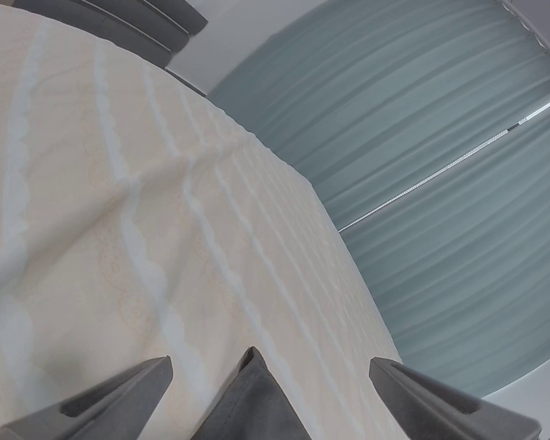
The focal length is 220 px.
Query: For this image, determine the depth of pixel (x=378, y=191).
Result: Approximately 1296 millimetres
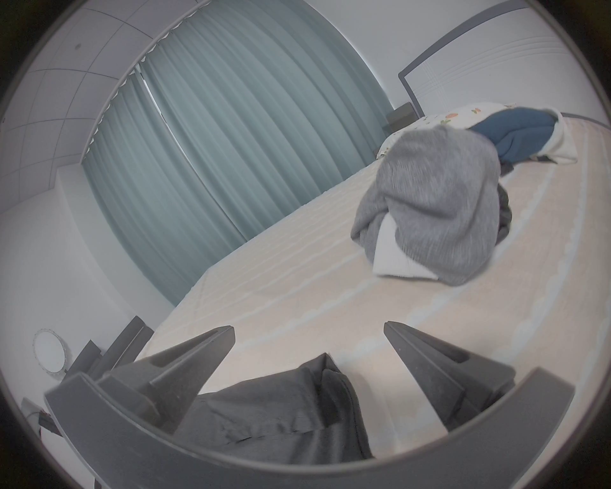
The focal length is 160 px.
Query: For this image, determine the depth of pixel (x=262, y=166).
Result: Approximately 1200 millimetres
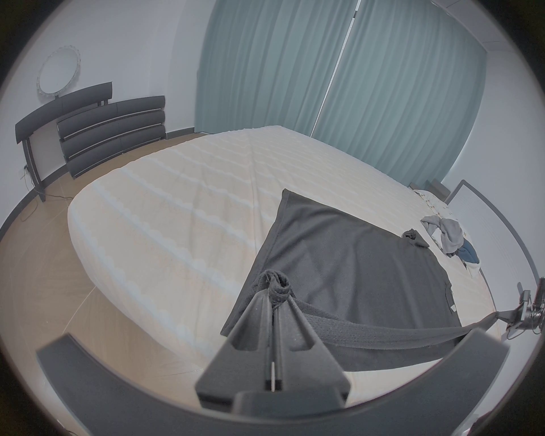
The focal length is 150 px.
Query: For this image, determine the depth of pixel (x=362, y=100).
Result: Approximately 1040 millimetres
